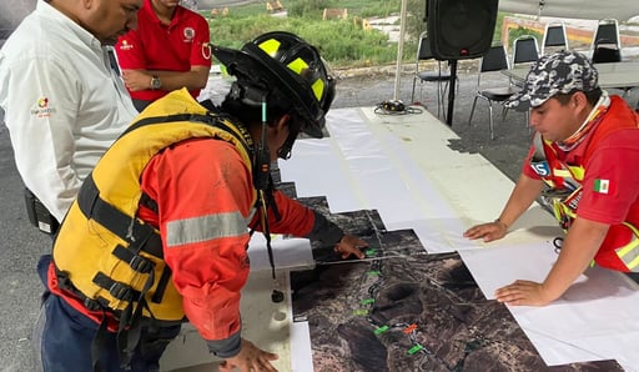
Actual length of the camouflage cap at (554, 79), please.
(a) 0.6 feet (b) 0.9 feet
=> b
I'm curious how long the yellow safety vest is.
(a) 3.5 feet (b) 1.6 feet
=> b
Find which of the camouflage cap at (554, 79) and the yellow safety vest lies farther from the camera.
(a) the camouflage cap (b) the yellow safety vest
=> a
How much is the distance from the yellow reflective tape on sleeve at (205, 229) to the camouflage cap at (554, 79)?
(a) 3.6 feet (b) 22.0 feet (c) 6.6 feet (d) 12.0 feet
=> a
